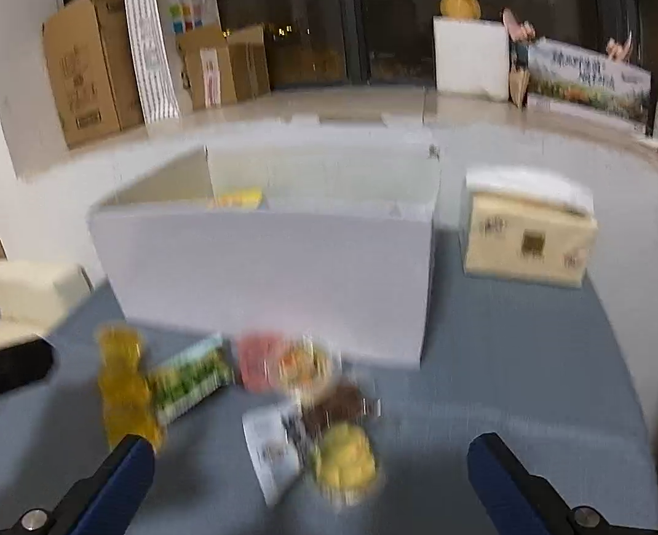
- Find the distance between the white box @ x=265, y=273 and the camera.
- roughly 24.8 centimetres
- From where this photo was taken, how far away is the white packet @ x=275, y=446?
- roughly 20.6 centimetres
- Give me the depth of the point at x=126, y=324.
- roughly 32.5 centimetres
- What's the distance to the point at x=225, y=97 from the camera position?
- roughly 80.0 centimetres
- Where in the image do you see the tissue box, and how far from the camera (in centimetres)?
- x=527, y=233, 31.8 centimetres
- Guess how far the yellow-green cup is from the lens.
- roughly 17.1 centimetres
